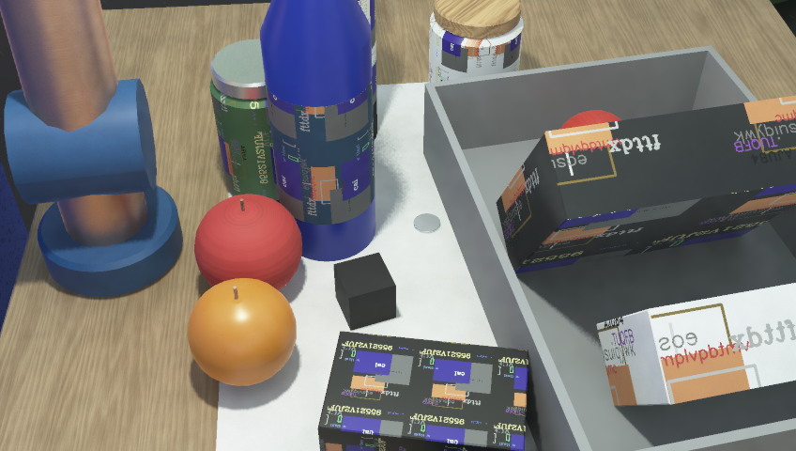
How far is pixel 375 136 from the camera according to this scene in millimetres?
860

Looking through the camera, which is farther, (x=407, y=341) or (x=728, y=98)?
(x=728, y=98)

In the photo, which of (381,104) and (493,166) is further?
(381,104)

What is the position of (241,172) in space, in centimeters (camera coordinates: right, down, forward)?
(-12.7, -4.3, 77.3)

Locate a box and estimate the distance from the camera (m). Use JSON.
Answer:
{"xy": [650, 184], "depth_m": 0.605}

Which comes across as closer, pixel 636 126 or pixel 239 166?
pixel 636 126

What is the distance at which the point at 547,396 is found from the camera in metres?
0.58

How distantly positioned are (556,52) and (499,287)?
1.292ft

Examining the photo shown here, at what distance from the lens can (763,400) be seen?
64.9cm

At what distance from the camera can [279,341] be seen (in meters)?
0.63

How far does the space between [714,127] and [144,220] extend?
42.2 centimetres

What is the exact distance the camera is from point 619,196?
1.970ft

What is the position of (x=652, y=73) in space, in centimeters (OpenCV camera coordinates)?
(22.4, -13.3, 83.5)

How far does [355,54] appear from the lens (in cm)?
63.2

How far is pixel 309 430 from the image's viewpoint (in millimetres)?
635

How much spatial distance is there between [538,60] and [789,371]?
0.47 m

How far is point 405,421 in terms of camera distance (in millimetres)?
566

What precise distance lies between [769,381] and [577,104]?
34.5 centimetres
